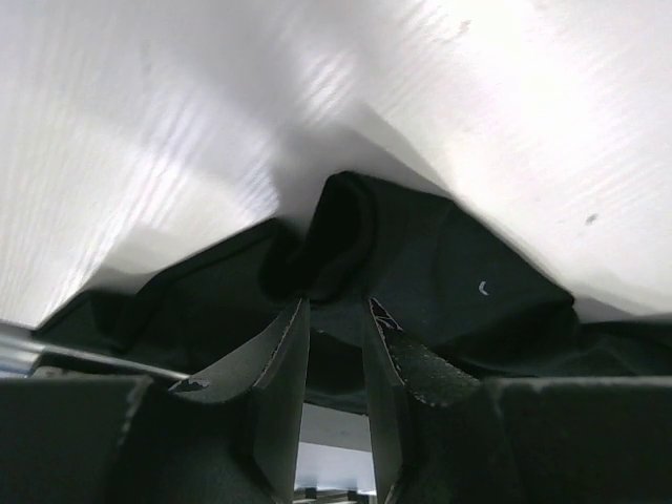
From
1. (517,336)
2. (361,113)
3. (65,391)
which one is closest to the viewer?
(65,391)

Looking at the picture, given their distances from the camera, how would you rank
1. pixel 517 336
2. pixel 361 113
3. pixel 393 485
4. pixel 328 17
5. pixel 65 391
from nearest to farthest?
pixel 65 391 → pixel 393 485 → pixel 328 17 → pixel 361 113 → pixel 517 336

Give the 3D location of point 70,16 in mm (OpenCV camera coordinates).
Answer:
(-71, -64, 108)

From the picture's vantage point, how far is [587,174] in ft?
0.513

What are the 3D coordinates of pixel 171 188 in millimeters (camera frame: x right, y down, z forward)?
(-65, -28, 161)

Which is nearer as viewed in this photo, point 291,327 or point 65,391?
point 65,391

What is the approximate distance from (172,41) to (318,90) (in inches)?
1.69

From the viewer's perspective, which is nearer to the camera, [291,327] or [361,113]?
[291,327]

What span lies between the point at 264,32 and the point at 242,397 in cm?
9.7

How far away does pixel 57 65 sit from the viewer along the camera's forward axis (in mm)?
119

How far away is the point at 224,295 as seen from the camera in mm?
211

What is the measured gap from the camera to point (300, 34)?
0.369ft

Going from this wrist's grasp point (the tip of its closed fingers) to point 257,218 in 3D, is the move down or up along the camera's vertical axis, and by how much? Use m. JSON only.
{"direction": "up", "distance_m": 0.034}

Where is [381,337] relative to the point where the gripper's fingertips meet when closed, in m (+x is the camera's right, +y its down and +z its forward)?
(0.012, 0.002, -0.047)

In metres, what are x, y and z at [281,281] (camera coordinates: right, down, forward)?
(-0.027, 0.011, 0.195)

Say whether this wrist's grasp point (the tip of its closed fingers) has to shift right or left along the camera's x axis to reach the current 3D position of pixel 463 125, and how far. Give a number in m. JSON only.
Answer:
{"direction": "right", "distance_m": 0.044}

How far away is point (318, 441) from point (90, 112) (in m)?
0.507

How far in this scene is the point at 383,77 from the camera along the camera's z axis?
0.404 ft

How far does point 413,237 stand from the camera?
177 mm

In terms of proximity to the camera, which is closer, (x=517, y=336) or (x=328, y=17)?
(x=328, y=17)

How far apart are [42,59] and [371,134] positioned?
100 millimetres

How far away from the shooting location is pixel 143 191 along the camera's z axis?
6.37 inches

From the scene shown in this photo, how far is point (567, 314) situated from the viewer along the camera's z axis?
0.228 metres

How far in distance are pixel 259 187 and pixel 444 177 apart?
0.071 metres

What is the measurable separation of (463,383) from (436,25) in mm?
93

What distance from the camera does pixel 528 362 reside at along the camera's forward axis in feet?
0.774

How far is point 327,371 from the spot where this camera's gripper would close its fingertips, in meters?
0.116
